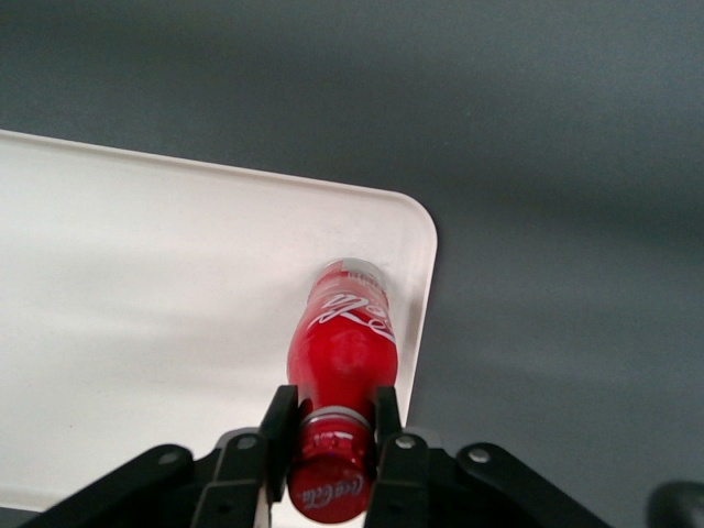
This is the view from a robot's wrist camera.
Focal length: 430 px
Input: The cream-white tray at (144, 319) closer than 70 centimetres to the lens?
Output: Yes
Input: Pick the farther one: point (180, 282) or the coke bottle at (343, 350).
Output: Point (180, 282)
Input: Estimate, in the real 3D scene, the distance from the cream-white tray at (144, 319) to the coke bottle at (343, 350). (in centimetres)
Output: 20.8 centimetres
